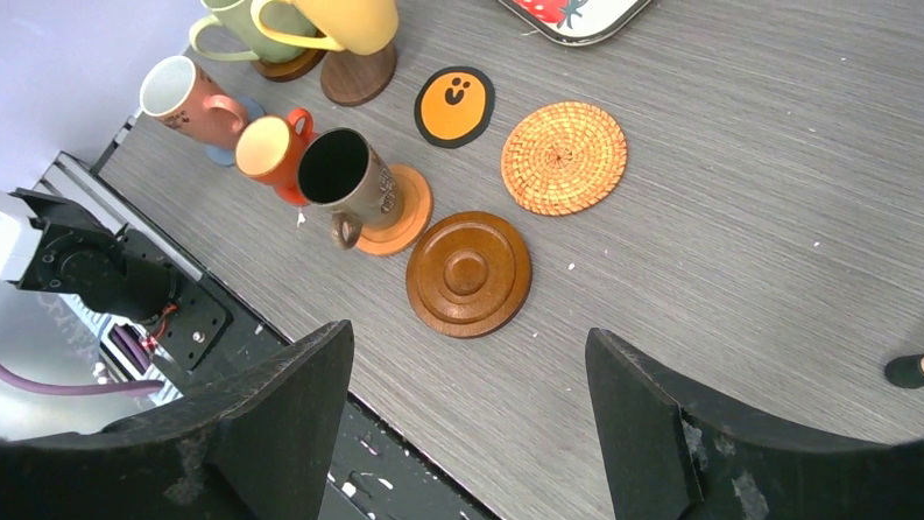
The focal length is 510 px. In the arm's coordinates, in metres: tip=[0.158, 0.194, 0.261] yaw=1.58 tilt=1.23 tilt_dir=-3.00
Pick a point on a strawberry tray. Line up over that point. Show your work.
Strawberry tray: at (590, 28)
Going straight down, the gripper lands at: (581, 406)
Offset right in the picture ≈ 0.029 m
Offset up in the picture ≈ 0.333 m
Picture right, in the arm's axes = (cos(yaw), sin(yaw)) = (cos(1.58), sin(1.58)) = (-0.009, 1.000)
Picture up, in the arm's axes = (-sin(yaw), cos(yaw)) = (-1.000, -0.009)
Move = offset right · picture right + offset up · picture up = 0.029 · (-0.009, 1.000) + 0.333 · (-1.000, -0.009) = (-0.333, 0.026) m
Target = tip + move = (0.158, 0.194) + (-0.333, 0.026) = (-0.175, 0.220) m
Distance to move = √((-0.333)² + 0.026²) = 0.334 m
Lined up already (within 0.02 m)? 0.334 ≥ 0.02, so no
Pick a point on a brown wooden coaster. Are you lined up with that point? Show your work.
Brown wooden coaster: at (470, 257)
Going straight down, the gripper lands at: (581, 406)
Offset right in the picture ≈ -0.085 m
Offset up in the picture ≈ 0.124 m
Picture right, in the arm's axes = (cos(yaw), sin(yaw)) = (cos(1.58), sin(1.58)) = (-0.009, 1.000)
Picture up, in the arm's axes = (-sin(yaw), cos(yaw)) = (-1.000, -0.009)
Move = offset right · picture right + offset up · picture up = -0.085 · (-0.009, 1.000) + 0.124 · (-1.000, -0.009) = (-0.123, -0.086) m
Target = tip + move = (0.158, 0.194) + (-0.123, -0.086) = (0.035, 0.108) m
Distance to move = √((-0.123)² + (-0.086)²) = 0.150 m
Lined up (within 0.02 m)? 0.150 ≥ 0.02, so no
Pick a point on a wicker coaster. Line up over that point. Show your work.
Wicker coaster: at (565, 145)
Going straight down, the gripper lands at: (581, 406)
Offset right in the picture ≈ 0.001 m
Offset up in the picture ≈ 0.217 m
Picture right, in the arm's axes = (cos(yaw), sin(yaw)) = (cos(1.58), sin(1.58)) = (-0.009, 1.000)
Picture up, in the arm's axes = (-sin(yaw), cos(yaw)) = (-1.000, -0.009)
Move = offset right · picture right + offset up · picture up = 0.001 · (-0.009, 1.000) + 0.217 · (-1.000, -0.009) = (-0.217, -0.001) m
Target = tip + move = (0.158, 0.194) + (-0.217, -0.001) = (-0.059, 0.193) m
Distance to move = √((-0.217)² + (-0.001)²) = 0.217 m
Lined up already (within 0.02 m)? 0.217 ≥ 0.02, so no
